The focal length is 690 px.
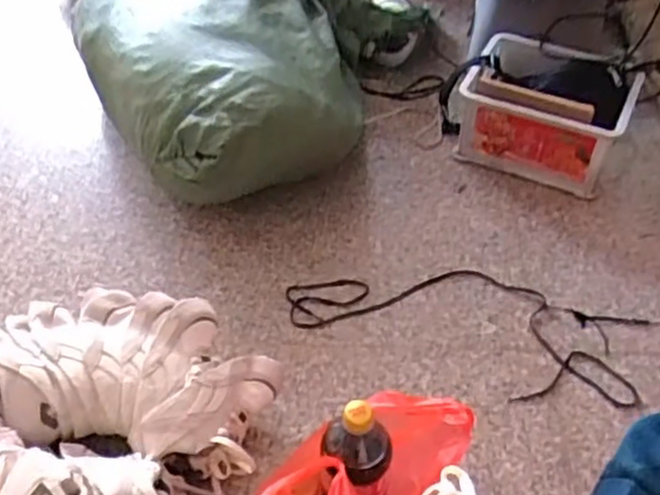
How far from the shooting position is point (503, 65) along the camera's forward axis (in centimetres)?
133.6

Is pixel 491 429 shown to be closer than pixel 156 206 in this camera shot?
Yes

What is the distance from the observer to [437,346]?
1052 millimetres

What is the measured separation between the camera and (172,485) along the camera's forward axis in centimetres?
82.3

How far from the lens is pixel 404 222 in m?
1.245

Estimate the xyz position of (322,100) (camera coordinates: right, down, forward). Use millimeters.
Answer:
(-12, -246, 1155)

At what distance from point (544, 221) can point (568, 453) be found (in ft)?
1.474

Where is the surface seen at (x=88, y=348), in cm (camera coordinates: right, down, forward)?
(-31.2, 13.0, 89.1)

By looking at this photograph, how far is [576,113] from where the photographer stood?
1202 millimetres

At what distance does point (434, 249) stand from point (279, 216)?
0.281m

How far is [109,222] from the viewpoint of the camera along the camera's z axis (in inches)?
48.59

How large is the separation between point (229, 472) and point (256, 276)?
35.5cm

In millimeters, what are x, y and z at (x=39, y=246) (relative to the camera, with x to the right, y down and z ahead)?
(-501, -3, 1188)

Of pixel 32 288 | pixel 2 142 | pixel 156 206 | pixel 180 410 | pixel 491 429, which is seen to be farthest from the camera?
pixel 2 142

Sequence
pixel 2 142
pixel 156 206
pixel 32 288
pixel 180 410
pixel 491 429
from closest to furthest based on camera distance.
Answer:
pixel 180 410
pixel 491 429
pixel 32 288
pixel 156 206
pixel 2 142

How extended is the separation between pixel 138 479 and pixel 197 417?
0.097m

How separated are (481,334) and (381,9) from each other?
0.808 metres

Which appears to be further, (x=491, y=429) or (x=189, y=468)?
(x=491, y=429)

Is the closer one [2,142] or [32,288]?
[32,288]

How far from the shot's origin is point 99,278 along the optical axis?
45.00 inches

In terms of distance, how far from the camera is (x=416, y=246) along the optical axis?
1.202 metres

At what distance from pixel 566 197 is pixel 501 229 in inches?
6.15

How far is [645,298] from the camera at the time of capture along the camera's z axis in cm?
112.6
